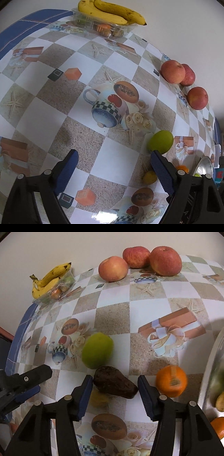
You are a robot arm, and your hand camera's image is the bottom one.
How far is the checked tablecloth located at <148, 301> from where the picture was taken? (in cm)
16.2 cm
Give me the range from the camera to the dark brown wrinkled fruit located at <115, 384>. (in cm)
10.9 cm
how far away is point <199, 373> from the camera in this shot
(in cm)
9.7 cm
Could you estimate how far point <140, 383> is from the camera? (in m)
0.100 m
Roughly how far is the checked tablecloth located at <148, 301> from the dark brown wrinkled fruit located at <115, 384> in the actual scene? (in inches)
5.5 in
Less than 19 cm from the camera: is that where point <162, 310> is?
Yes
